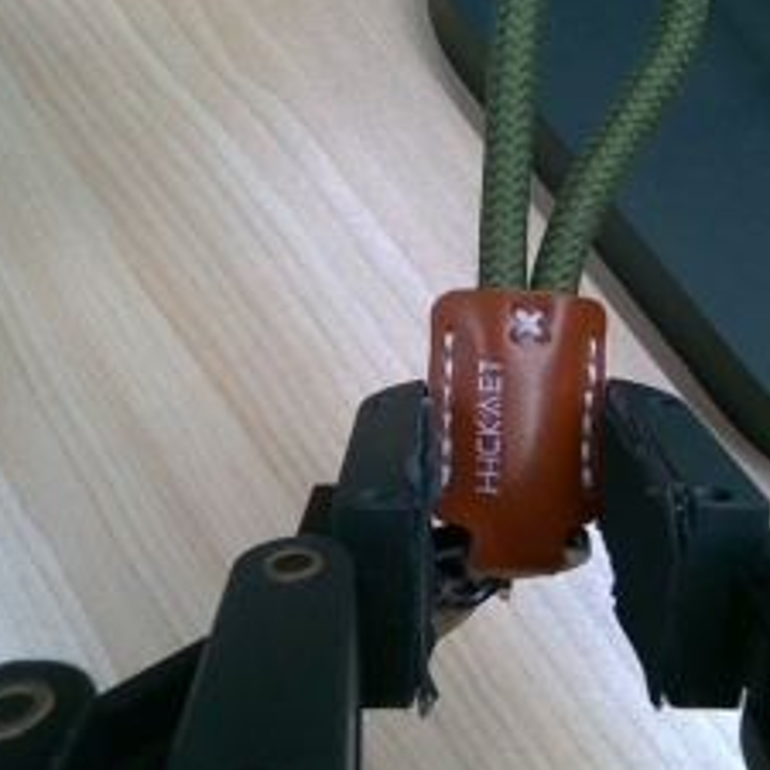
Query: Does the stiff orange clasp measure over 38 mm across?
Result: No
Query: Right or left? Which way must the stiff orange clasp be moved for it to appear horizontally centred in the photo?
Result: Left
